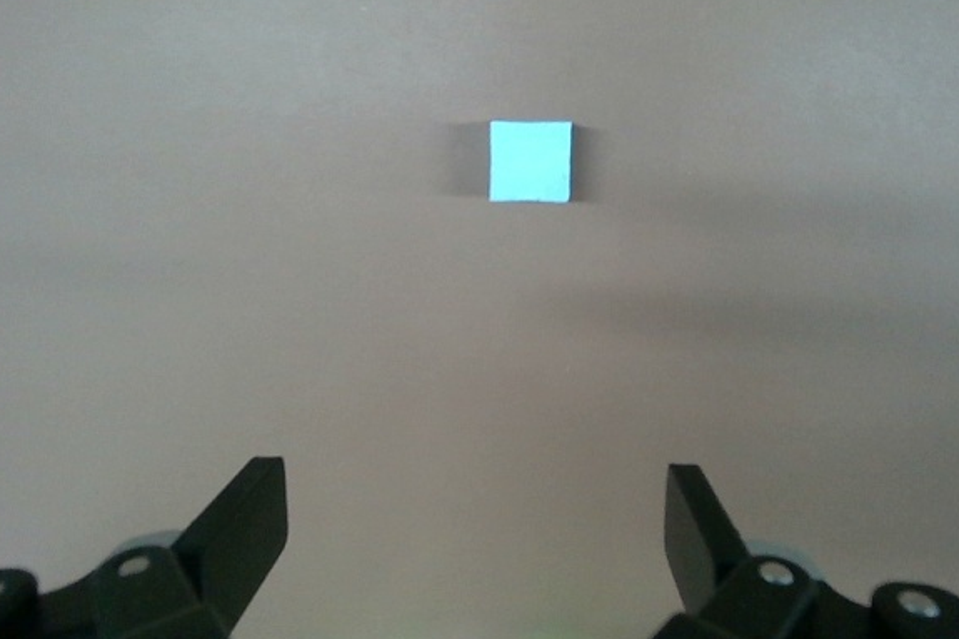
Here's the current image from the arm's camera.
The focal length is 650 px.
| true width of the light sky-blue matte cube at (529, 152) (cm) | 5.9 |
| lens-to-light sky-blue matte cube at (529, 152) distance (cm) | 47.3 |
